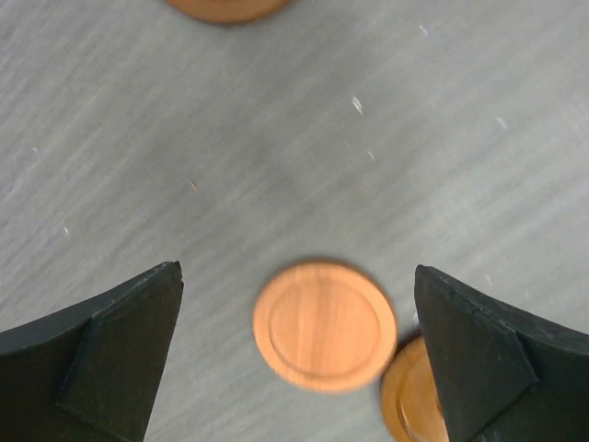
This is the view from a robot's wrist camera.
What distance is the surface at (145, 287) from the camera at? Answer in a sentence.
As far as I can tell, the surface at (145, 287) is 11.7 centimetres from the camera.

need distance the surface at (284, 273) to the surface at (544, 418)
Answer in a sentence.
In the real scene, the surface at (284, 273) and the surface at (544, 418) are separated by 17.9 centimetres, point to point.

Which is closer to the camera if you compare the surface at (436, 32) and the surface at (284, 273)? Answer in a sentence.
Between the surface at (284, 273) and the surface at (436, 32), the nearer to the camera turns out to be the surface at (436, 32).

